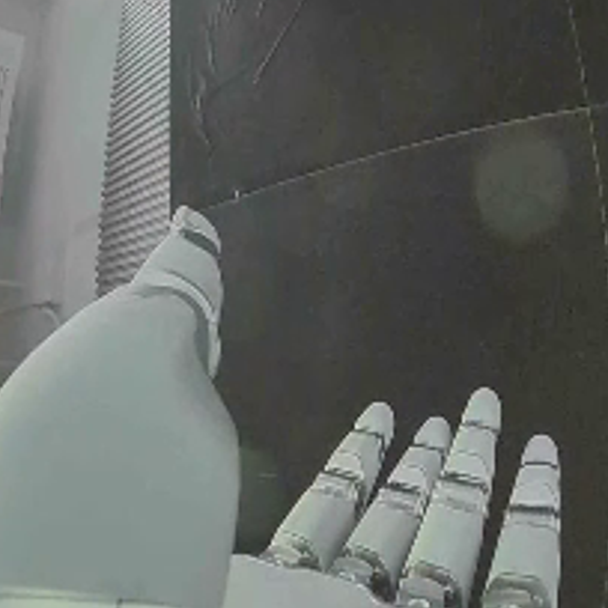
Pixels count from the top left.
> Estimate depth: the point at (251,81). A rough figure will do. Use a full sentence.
The z-distance from the camera to the point at (251,81) is 97 centimeters.
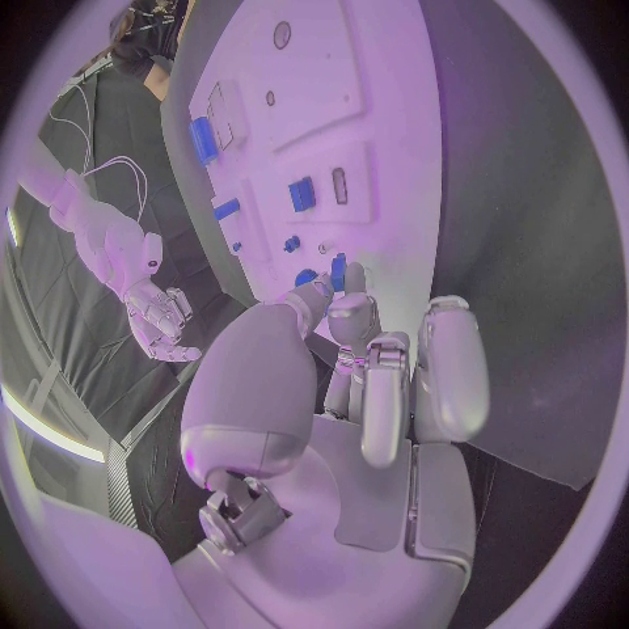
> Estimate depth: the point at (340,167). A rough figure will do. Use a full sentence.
The z-distance from the camera to the point at (340,167) is 12 centimeters.
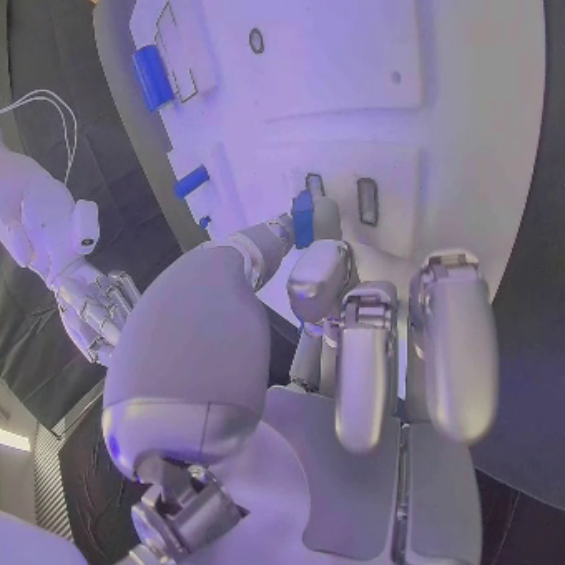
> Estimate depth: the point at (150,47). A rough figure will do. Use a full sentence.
The z-distance from the camera to the point at (150,47) is 16 centimeters.
